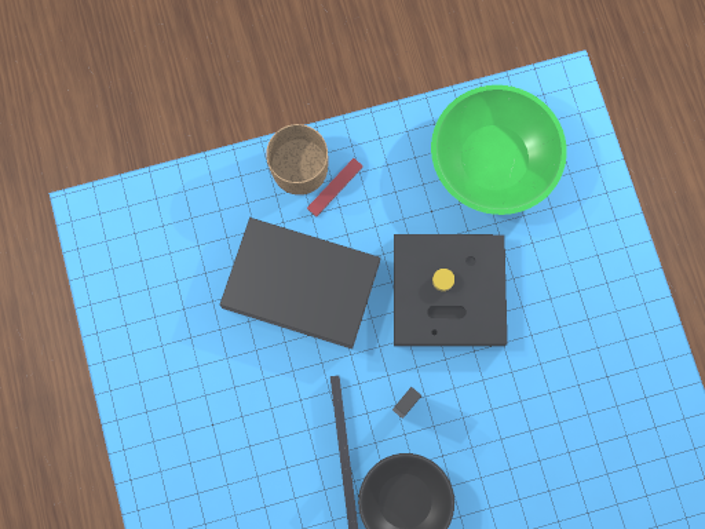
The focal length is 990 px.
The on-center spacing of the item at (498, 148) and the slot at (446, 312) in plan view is 15.7 centimeters.
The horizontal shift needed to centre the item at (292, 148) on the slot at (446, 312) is 19.5 centimeters.
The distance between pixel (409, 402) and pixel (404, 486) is 8.7 centimeters.
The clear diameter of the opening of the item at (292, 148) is 5.3 centimeters.
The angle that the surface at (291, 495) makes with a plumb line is 90°.
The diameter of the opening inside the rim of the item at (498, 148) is 11.5 centimeters.
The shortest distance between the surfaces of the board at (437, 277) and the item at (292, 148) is 8.4 centimeters.
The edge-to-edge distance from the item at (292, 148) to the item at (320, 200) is 0.5 centimeters.
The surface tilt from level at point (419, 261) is 0°.
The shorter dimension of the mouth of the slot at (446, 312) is 1.2 centimeters.
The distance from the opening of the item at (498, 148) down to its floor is 2.6 centimeters.
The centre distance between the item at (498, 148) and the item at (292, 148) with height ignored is 18.5 centimeters.
